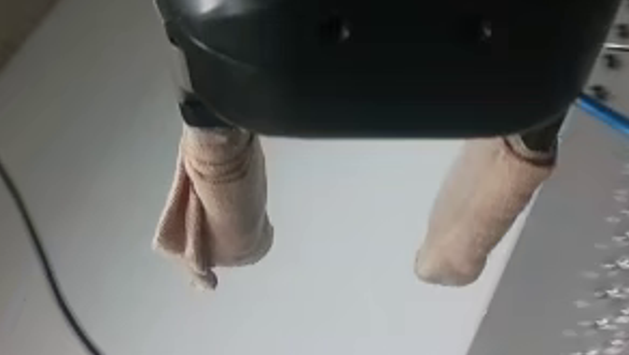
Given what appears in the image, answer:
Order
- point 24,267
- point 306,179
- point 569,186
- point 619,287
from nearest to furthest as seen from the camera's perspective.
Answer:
point 619,287, point 569,186, point 306,179, point 24,267

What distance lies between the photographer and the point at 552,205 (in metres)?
0.42

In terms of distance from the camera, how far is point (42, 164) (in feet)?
2.21

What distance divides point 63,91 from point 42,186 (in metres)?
0.14

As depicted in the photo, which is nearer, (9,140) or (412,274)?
(412,274)

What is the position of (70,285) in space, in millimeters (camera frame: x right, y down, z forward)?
(-207, 92, 555)

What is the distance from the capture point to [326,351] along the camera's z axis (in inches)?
16.64

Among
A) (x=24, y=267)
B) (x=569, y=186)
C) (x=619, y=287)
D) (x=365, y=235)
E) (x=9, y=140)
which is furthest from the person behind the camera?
(x=9, y=140)

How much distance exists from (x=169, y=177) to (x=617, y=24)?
38.4 centimetres

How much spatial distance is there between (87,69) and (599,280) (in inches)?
23.30

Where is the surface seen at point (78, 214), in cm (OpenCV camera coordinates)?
(-21.8, 3.4, 60.6)

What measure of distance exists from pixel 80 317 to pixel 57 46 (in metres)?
0.41

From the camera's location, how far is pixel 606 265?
0.39 metres

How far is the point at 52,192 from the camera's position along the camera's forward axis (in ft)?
2.10

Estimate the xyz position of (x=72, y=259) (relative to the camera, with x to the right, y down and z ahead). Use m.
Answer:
(-0.212, 0.072, 0.573)

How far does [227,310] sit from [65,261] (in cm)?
18.6

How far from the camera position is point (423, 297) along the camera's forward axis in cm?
41.9

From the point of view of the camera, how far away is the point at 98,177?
62.7 cm

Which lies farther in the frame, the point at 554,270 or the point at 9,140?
the point at 9,140

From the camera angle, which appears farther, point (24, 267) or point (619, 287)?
point (24, 267)

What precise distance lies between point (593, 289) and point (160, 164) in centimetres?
38.5

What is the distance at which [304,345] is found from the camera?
43.2 cm

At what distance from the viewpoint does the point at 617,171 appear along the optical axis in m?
0.42
